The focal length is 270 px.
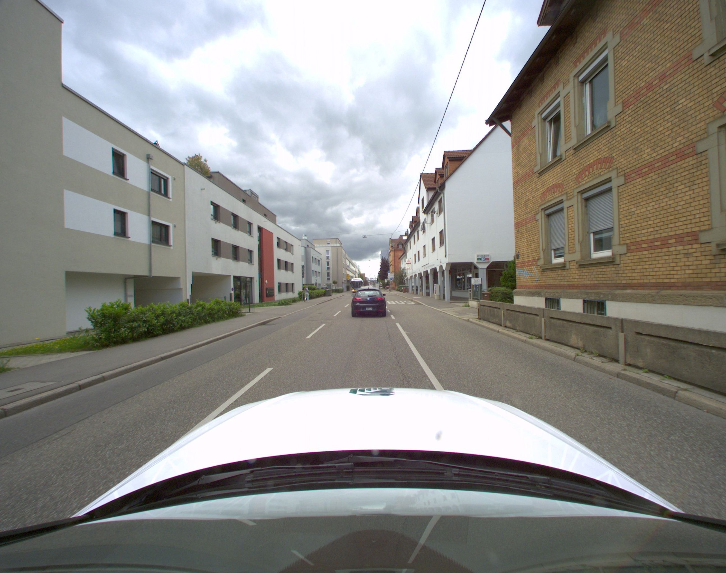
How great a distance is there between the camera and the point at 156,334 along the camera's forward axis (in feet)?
30.3

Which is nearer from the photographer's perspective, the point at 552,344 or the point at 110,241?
the point at 552,344

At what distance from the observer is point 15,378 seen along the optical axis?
480 cm

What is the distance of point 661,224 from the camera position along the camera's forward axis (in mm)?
5622

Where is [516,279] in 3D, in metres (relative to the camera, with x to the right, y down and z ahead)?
(6.17, -0.24, 11.25)

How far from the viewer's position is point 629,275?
634cm

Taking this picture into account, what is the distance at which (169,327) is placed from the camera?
9.74 metres

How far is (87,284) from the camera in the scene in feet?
41.6

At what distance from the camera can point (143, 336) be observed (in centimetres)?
867

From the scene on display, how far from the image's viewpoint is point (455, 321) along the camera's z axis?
11168 millimetres

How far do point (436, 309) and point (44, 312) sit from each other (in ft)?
57.5

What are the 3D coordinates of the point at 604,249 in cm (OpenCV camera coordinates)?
(634, -94, 729)

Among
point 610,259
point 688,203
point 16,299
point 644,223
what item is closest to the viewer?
point 688,203

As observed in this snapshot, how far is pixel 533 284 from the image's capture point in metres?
10.1

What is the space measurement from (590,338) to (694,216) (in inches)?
113

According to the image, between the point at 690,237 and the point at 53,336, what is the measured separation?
18.8 meters

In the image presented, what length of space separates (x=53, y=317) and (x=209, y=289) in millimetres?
13032

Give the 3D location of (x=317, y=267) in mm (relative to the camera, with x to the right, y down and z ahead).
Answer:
(-11200, -3868, 60152)

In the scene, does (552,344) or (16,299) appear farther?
(16,299)

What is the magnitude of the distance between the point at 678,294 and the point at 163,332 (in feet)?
45.5

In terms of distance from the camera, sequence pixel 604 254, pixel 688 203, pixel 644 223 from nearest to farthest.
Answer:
1. pixel 688 203
2. pixel 644 223
3. pixel 604 254

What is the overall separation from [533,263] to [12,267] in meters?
18.1

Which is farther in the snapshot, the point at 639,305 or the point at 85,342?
the point at 85,342
